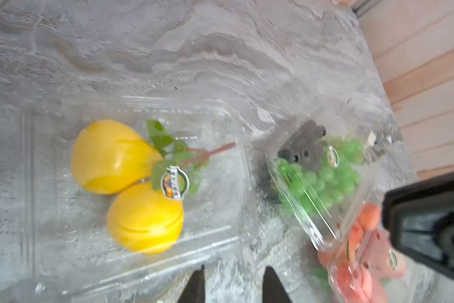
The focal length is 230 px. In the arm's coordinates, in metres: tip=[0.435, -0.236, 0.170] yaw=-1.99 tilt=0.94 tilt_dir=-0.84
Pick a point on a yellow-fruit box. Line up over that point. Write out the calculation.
Yellow-fruit box: pixel (54, 221)
Going straight down, the gripper lands at: (155, 255)
Offset right in the image ≈ -0.085 m
Offset up in the image ≈ 0.027 m
Image right, in the arm's axes = (cos(yaw), sin(yaw)) = (cos(-1.99), sin(-1.99)) = (-0.407, -0.913)
Image up, in the arm's axes = (-sin(yaw), cos(yaw)) = (0.913, -0.407)
Move = offset right * image right + offset up * image up = -0.085 * (-0.407, -0.913) + 0.027 * (0.913, -0.407) = (0.059, 0.067) m
Goal = tip + move = (0.435, -0.236) + (0.059, 0.067) = (0.494, -0.169) m
Distance to move = sqrt(0.059^2 + 0.067^2) = 0.089 m
Lined up before moving (within 0.02 m)? 0.089 >= 0.02, so no
